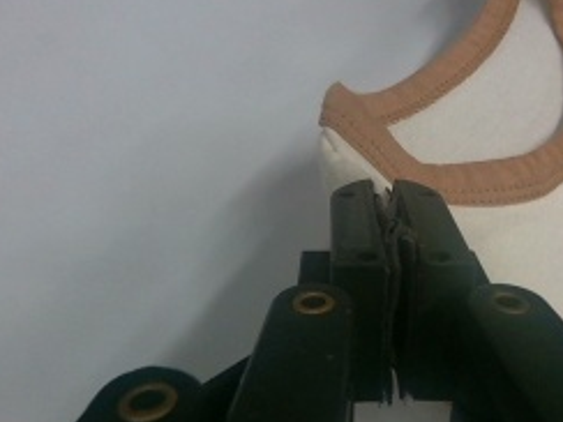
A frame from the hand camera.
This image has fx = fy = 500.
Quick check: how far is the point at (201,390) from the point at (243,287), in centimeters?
Somewhere around 8.1 cm.
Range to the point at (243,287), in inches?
5.6 in.
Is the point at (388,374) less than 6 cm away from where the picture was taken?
no
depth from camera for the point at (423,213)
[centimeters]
Roughly 9.4 cm.
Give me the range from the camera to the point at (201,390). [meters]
Estimated at 0.062 m.
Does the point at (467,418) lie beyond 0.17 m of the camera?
no
